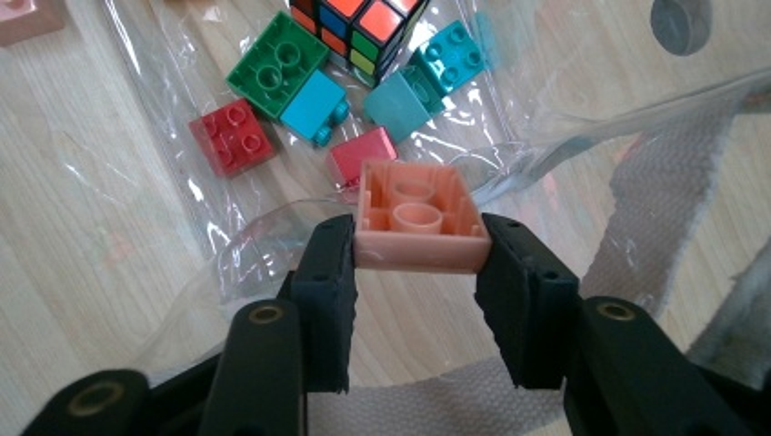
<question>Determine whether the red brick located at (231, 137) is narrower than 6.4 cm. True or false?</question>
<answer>True.</answer>
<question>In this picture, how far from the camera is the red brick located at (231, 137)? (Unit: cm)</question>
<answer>About 20.6 cm.</answer>
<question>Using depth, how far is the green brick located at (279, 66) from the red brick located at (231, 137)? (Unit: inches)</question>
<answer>About 1.8 in.</answer>
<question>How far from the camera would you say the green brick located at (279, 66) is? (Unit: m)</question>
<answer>About 0.211 m.</answer>
